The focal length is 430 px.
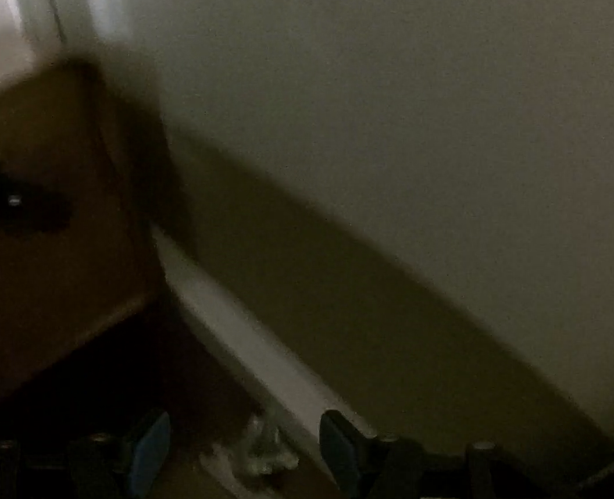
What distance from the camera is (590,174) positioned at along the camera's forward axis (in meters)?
0.167

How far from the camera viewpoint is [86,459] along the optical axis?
2.82 inches

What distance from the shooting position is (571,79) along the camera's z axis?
0.153m

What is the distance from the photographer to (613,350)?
184 millimetres

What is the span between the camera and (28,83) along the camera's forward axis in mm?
307

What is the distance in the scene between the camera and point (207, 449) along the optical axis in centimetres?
50.4

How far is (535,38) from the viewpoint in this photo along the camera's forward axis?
0.155m

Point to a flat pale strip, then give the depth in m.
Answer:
(249,495), 0.461 m

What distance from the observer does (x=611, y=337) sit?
18.3 cm
